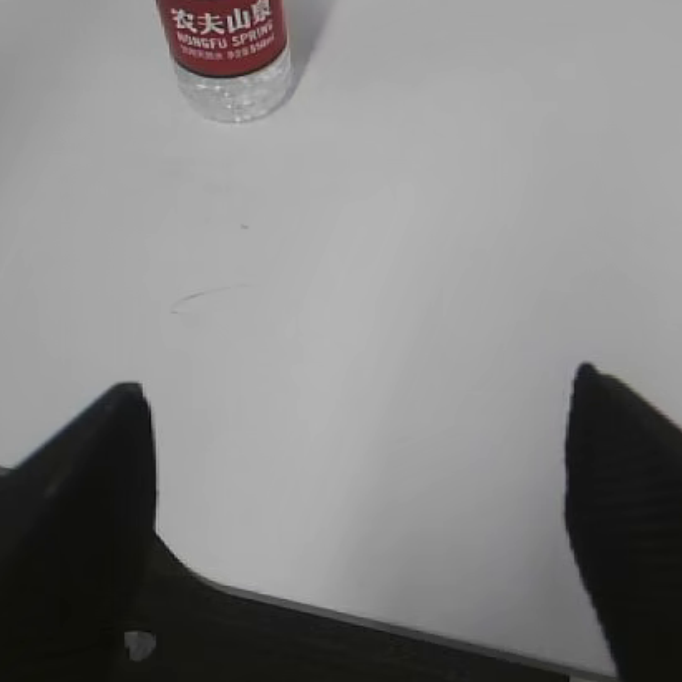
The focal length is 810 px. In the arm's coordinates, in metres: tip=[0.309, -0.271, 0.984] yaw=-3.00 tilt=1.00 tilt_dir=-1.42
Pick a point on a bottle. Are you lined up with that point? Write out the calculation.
Bottle: at (218, 5)
Where the gripper would land if lowered vertically: (362, 654)
Error right in the picture ≈ -0.063 m
Error up in the picture ≈ 0.262 m
Picture right, in the arm's axes = (cos(yaw), sin(yaw)) = (cos(-3.00), sin(-3.00)) = (-0.990, -0.141)
Picture up, in the arm's axes = (-sin(yaw), cos(yaw)) = (0.141, -0.990)
Move = error right * picture right + error up * picture up = -0.063 * (-0.990, -0.141) + 0.262 * (0.141, -0.990) = (0.099, -0.250) m
Goal = tip + move = (0.309, -0.271) + (0.099, -0.250) = (0.408, -0.521) m
Length of the move = sqrt(0.099^2 + (-0.250)^2) = 0.269 m
Lined up (within 0.02 m)? 0.269 >= 0.02, so no
